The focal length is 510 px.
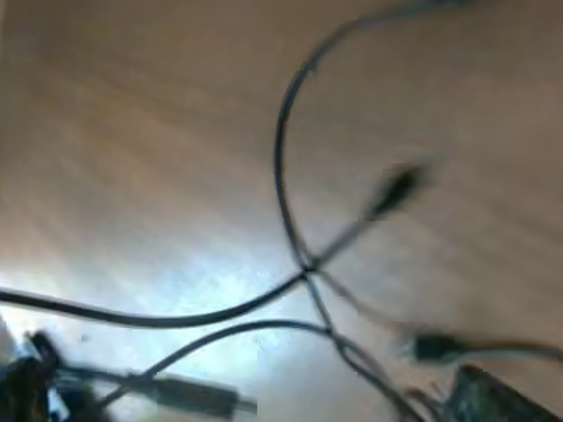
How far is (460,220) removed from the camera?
273 mm

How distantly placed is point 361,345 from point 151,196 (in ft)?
0.828

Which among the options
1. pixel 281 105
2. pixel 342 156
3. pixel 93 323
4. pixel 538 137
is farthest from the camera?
pixel 93 323

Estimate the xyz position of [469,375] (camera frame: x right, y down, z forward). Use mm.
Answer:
(32, 28, 90)

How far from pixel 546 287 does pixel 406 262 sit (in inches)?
2.84

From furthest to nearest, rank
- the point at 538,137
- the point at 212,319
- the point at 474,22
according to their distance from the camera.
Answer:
the point at 212,319 → the point at 474,22 → the point at 538,137

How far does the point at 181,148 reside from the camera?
1.455ft

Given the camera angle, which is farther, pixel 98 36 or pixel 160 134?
pixel 98 36

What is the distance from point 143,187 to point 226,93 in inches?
5.40

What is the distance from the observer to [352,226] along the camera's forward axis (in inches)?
12.55

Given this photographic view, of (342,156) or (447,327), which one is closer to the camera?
(447,327)

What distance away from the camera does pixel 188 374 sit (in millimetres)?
425

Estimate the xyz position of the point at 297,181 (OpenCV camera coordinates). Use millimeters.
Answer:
(10, -20, 350)

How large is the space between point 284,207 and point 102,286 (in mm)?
270

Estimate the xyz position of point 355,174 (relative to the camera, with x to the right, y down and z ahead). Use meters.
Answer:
(0.045, -0.022, 0.318)

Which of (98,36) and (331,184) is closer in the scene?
(331,184)

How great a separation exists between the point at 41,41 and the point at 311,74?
49.7cm

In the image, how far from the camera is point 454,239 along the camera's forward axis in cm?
27.5

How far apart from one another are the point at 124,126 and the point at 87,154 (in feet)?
0.281

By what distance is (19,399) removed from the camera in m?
0.082

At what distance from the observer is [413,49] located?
0.294 metres

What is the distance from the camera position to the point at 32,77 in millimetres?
688

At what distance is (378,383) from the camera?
0.303m
